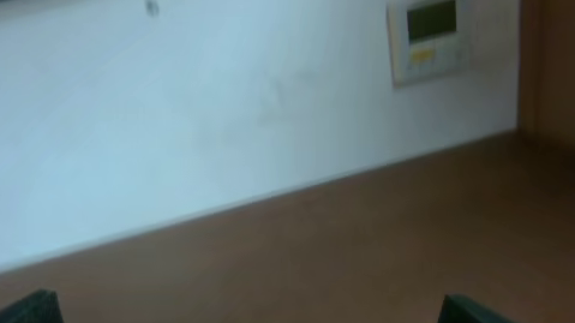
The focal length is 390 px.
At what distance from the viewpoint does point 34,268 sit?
1.887ft

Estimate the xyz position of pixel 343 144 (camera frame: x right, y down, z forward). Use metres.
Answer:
(0.094, -0.028, 0.676)

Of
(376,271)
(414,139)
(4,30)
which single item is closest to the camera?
(376,271)

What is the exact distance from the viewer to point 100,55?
1.748 ft

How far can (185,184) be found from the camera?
2.070 ft

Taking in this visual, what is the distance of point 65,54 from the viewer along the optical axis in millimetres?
520

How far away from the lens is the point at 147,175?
61.0 cm

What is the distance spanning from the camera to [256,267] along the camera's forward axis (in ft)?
1.594

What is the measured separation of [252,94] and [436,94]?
31.3cm

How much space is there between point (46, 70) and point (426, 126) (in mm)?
612

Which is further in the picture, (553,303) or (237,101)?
(237,101)

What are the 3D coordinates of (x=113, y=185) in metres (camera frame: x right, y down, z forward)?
(-0.280, 0.039, 0.602)

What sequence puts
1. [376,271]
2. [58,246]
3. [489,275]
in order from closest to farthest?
[489,275]
[376,271]
[58,246]

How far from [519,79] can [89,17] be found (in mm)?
694

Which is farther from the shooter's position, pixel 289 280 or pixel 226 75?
pixel 226 75

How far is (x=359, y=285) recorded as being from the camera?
0.428 m

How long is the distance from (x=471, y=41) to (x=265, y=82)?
33.9 cm

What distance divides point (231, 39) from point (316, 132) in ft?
0.670

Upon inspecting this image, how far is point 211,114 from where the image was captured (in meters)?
0.603

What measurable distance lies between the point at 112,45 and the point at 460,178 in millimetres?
543

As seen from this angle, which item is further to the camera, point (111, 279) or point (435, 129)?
point (435, 129)

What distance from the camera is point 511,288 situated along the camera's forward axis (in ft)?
1.282

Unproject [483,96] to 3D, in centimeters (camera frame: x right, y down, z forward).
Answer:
(33.4, -11.1, 70.5)
